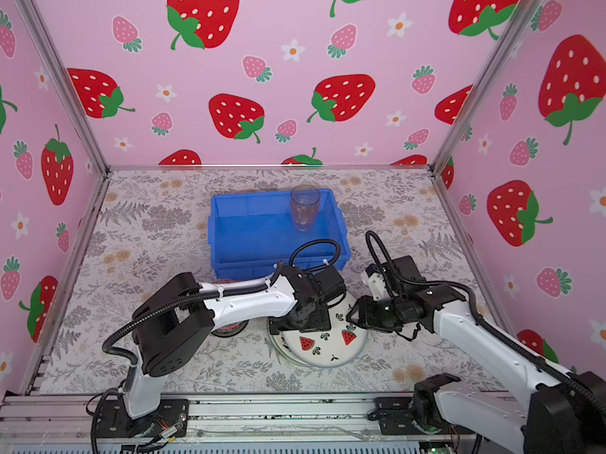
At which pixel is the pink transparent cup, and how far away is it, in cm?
(305, 198), 104.8 cm
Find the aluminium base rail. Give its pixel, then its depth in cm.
(27, 430), 74.3 cm
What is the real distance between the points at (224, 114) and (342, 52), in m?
0.39
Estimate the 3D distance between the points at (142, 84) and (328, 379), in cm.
93.6
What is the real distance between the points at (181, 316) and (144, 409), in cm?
29.0
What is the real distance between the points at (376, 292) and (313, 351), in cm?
20.0
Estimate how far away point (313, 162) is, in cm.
125.9
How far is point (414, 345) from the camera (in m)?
0.86
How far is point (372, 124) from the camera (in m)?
1.14
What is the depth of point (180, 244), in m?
1.04
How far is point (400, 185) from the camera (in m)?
1.20
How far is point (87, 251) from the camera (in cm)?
103.6
